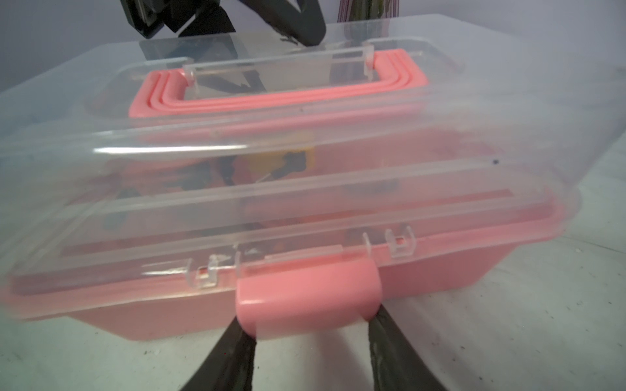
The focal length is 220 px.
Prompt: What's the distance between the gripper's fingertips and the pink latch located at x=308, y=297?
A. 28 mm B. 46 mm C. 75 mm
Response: A

